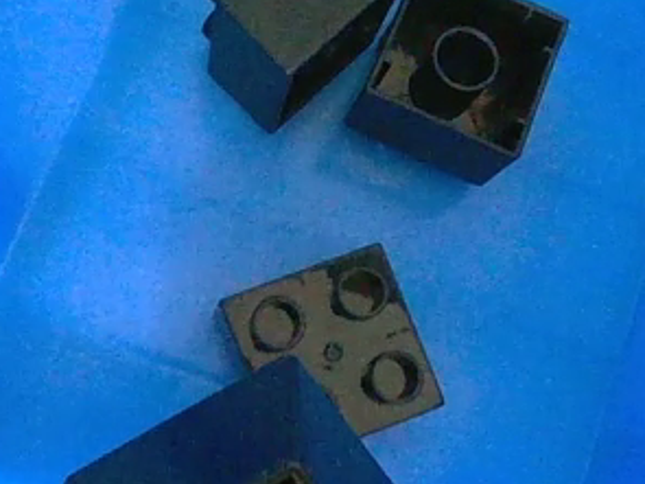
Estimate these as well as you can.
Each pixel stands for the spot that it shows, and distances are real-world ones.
direct distance the point at <543, 108>–the point at <272, 478>:
13.9 centimeters
the point at <272, 478> camera range:
7.6 centimeters
nearer item, the point at <92, 9> vs the point at <543, 108>:
the point at <92, 9>
point-to-point distance the point at <643, 187>–the point at <200, 366>:
10.4 centimeters
